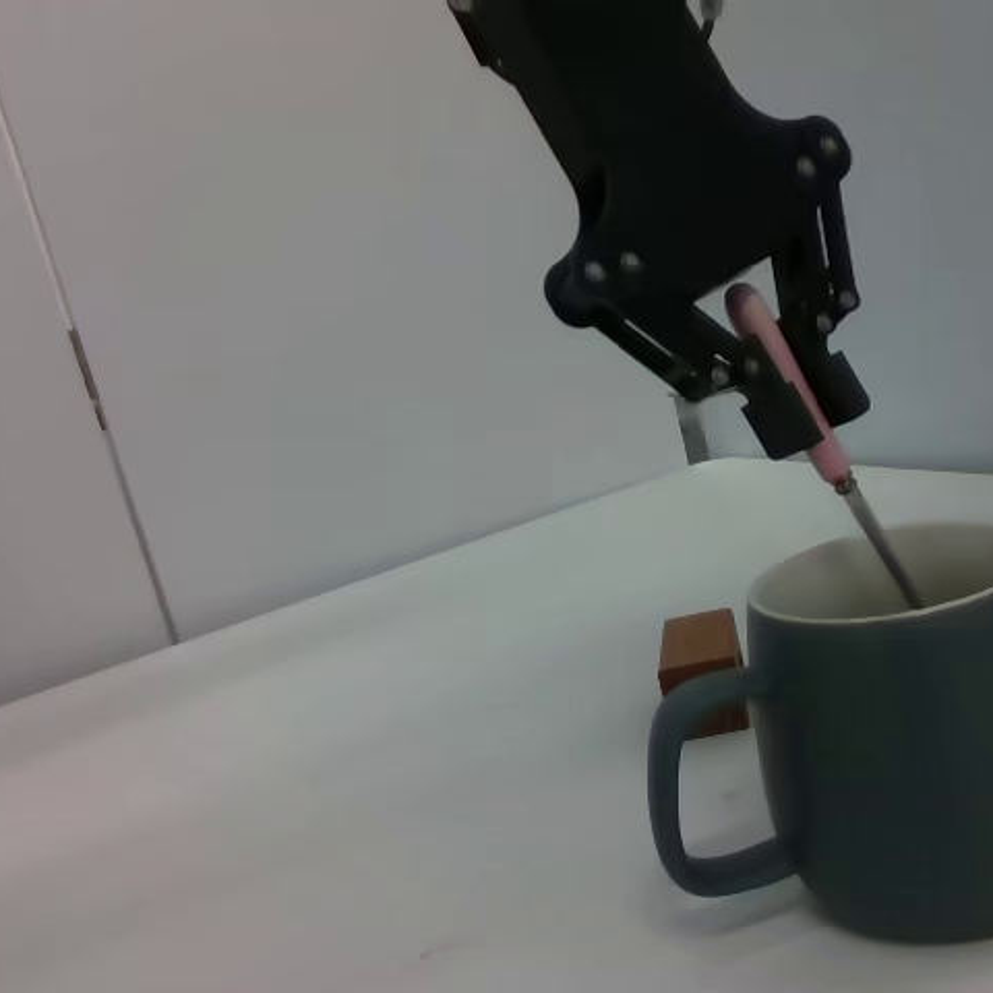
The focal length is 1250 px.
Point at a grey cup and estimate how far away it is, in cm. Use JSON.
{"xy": [938, 739], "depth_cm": 30.0}
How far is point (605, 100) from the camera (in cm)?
31.2
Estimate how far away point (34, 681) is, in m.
0.803
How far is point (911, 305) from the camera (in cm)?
77.9
